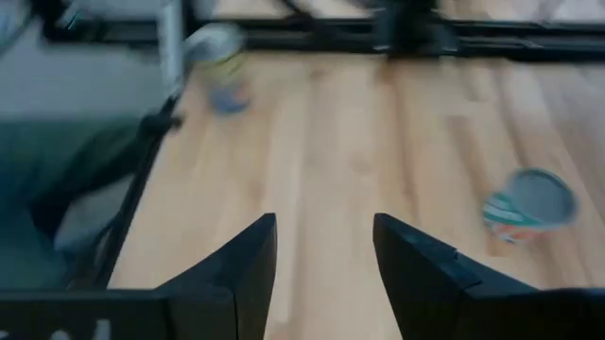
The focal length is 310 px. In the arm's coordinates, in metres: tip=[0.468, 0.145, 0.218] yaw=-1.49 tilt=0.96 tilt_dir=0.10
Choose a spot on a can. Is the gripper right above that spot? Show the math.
Can: pixel (532, 207)
Spot straight below the gripper: (318, 323)
Gap right in the image ≈ 0.211 m
Gap up in the image ≈ 0.096 m
Image right, in the arm's axes = (cos(yaw), sin(yaw)) = (cos(-1.49), sin(-1.49)) = (0.081, -0.997)
Image up, in the arm's axes = (-sin(yaw), cos(yaw)) = (0.997, 0.081)
Move = gap right × image right + gap up × image up = 0.211 × (0.081, -0.997) + 0.096 × (0.997, 0.081) = (0.113, -0.203) m
Goal = tip + move = (0.468, 0.145) + (0.113, -0.203) = (0.581, -0.058) m
Distance to move = √(0.113² + (-0.203)²) = 0.232 m
Lined up (within 0.02 m)? 0.232 ≥ 0.02, so no
